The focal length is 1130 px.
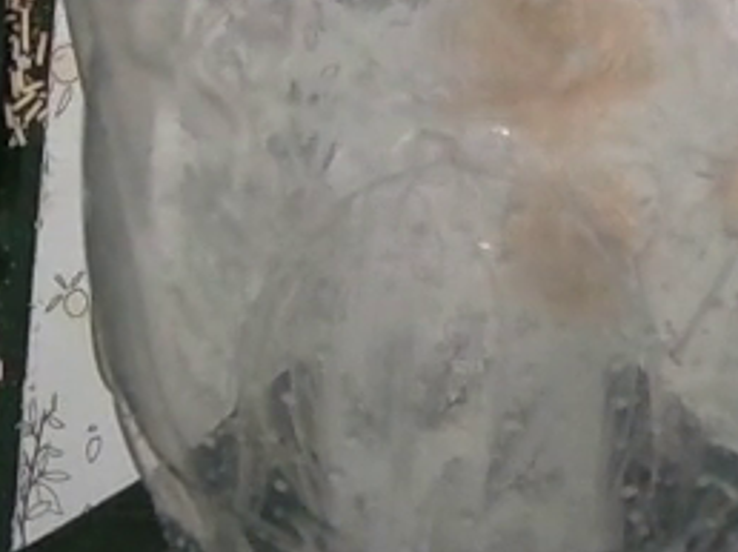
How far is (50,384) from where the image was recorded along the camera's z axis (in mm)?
245

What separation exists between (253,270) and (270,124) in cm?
3.0

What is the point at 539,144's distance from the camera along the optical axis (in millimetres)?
225

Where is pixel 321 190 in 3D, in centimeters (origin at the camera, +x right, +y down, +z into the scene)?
(-0.9, -1.8, 23.3)

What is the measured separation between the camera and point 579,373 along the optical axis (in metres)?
0.221

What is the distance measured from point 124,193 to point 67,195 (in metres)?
0.014

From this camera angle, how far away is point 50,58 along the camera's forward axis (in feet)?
0.886

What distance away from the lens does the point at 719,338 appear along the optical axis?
0.712 ft

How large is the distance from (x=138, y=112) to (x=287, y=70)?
34mm

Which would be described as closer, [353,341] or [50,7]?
[353,341]

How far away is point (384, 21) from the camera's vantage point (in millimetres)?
233

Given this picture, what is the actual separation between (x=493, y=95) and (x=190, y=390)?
0.285ft

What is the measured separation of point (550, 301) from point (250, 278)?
0.204 feet

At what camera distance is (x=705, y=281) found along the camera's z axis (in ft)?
0.715

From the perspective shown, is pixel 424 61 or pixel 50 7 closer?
pixel 424 61

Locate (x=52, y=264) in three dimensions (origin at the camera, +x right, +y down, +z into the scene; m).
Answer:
(-0.067, -0.003, 0.247)

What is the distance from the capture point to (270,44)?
0.779 ft

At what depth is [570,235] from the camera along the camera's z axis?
8.78 inches

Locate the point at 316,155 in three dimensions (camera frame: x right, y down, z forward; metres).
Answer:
(-0.011, -0.025, 0.234)

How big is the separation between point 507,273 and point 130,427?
0.284 ft

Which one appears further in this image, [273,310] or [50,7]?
[50,7]
